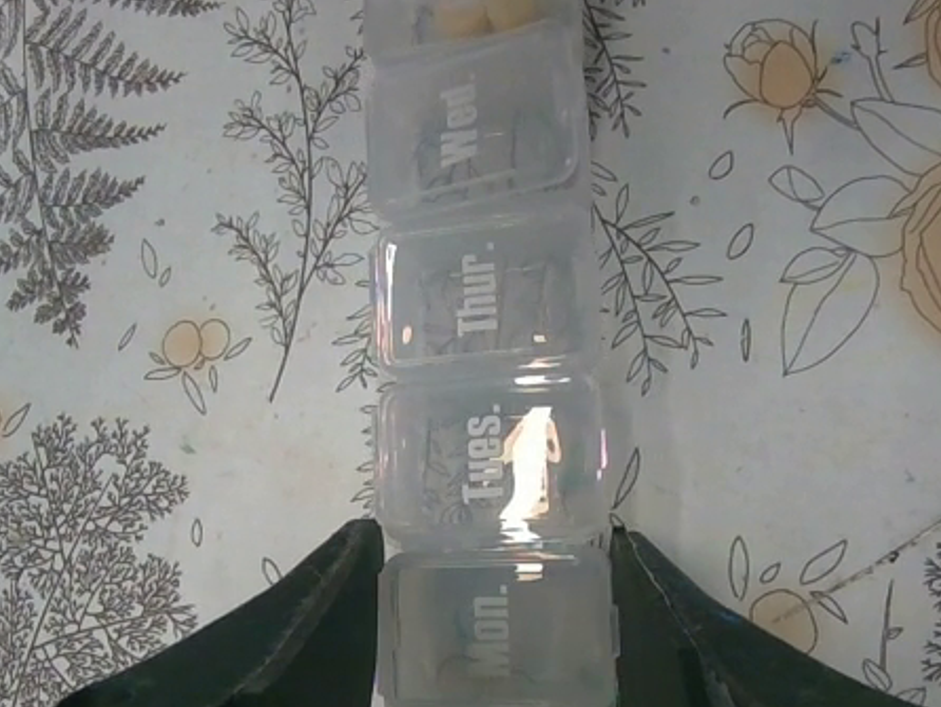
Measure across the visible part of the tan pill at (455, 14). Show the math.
Physical size ≈ 1.1 cm
Edge pixels: (433, 14), (486, 14)
Size in the image = 486 − 433 = 53 px
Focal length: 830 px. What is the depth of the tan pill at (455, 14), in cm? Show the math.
Distance = focal length × physical size ÷ size in the image = 830 × 1.1 ÷ 53 = 17.2 cm
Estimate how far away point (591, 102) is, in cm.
16.4
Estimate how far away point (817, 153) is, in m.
0.154
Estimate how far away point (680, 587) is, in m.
0.111
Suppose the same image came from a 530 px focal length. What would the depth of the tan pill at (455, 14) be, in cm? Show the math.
Distance = focal length × physical size ÷ size in the image = 530 × 1.1 ÷ 53 = 11.0 cm
